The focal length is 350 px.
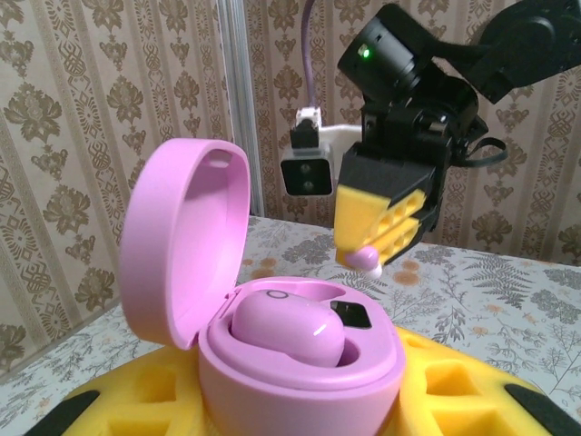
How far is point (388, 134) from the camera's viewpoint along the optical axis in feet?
0.780

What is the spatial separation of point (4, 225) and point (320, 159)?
42.1 centimetres

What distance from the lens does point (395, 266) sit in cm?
60.8

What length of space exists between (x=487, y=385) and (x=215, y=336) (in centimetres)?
5.1

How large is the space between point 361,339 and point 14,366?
584 millimetres

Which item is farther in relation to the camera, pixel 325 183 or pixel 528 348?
pixel 528 348

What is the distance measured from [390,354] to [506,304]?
0.528 m

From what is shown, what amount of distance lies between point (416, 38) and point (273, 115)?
541 millimetres

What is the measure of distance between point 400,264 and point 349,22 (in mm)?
452

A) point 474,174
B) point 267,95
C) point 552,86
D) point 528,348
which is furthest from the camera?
point 267,95

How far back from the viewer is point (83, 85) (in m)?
0.504

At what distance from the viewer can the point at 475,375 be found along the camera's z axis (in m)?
0.068

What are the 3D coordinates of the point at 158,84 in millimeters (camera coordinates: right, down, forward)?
(-238, -235, 619)

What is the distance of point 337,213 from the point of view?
21.8cm

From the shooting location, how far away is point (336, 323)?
6.6cm

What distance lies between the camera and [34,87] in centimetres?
45.1

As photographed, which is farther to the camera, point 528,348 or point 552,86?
point 552,86

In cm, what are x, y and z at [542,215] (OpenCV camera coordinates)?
(44.2, -0.5, 62.2)

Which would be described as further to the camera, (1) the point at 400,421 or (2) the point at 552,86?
(2) the point at 552,86

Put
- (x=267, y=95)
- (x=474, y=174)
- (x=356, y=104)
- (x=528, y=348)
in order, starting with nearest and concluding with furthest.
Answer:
(x=528, y=348), (x=474, y=174), (x=356, y=104), (x=267, y=95)

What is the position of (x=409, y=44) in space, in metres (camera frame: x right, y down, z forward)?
(0.094, -0.141, 0.284)

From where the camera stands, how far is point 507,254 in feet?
2.218

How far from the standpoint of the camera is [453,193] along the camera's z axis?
0.679m
